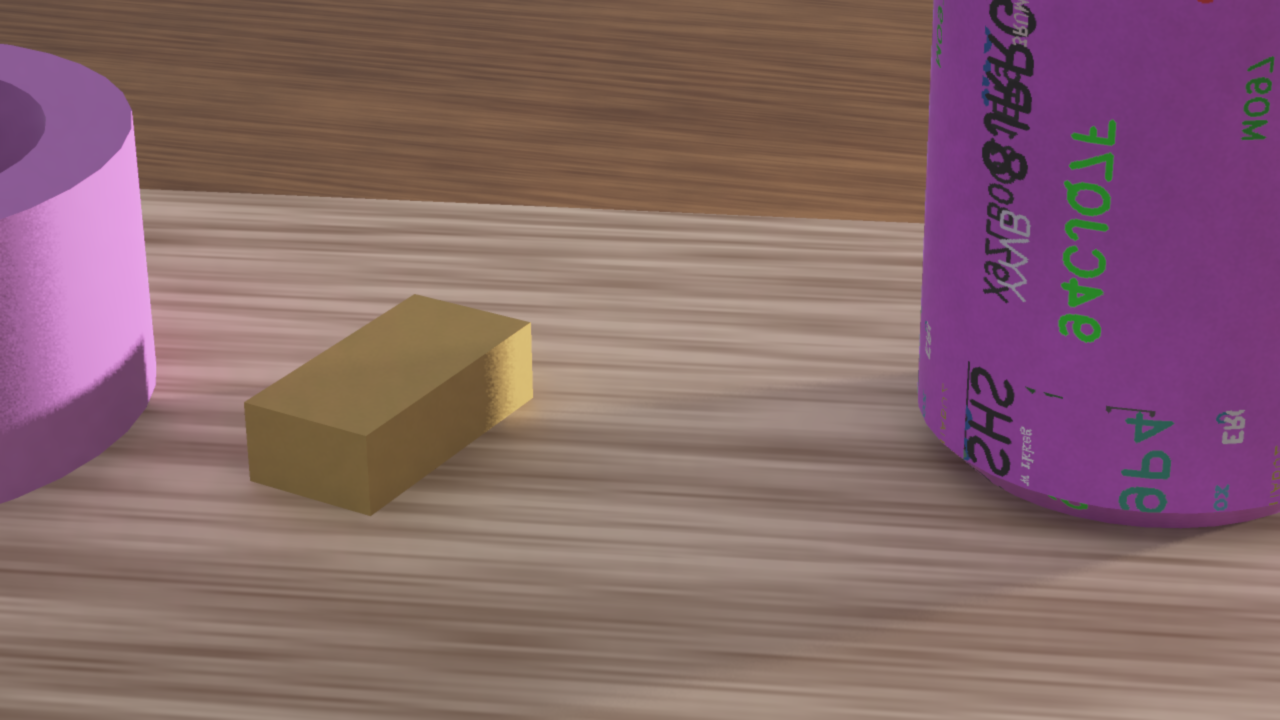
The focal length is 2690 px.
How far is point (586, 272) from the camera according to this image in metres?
0.517

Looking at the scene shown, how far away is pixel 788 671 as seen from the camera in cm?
38.9

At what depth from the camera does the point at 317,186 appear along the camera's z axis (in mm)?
1398

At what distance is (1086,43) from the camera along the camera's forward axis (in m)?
0.390

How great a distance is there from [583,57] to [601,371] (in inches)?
43.80

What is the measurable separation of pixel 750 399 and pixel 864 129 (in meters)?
1.013

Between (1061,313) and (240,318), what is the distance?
165mm

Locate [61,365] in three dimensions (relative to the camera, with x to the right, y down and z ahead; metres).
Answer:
(-0.094, 0.001, 0.437)

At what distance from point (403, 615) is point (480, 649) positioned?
15 millimetres

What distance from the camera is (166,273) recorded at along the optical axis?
0.518 metres

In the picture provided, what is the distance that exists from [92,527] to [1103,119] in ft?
0.559

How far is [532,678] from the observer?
1.271ft

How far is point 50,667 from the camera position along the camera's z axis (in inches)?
15.40

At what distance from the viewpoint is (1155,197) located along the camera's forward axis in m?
0.396

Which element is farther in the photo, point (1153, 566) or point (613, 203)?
point (613, 203)

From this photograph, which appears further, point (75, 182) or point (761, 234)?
point (761, 234)

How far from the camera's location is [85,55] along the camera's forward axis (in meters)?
1.586

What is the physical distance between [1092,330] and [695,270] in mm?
125

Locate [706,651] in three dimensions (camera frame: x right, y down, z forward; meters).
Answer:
(0.010, 0.043, 0.394)

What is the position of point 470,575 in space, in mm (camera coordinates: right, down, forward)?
(-26, 33, 414)

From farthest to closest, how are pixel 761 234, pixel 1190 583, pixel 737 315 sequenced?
1. pixel 761 234
2. pixel 737 315
3. pixel 1190 583

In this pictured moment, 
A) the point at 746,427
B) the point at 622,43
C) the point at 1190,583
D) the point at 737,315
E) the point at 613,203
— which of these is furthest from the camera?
the point at 622,43

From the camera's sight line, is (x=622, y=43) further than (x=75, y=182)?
Yes
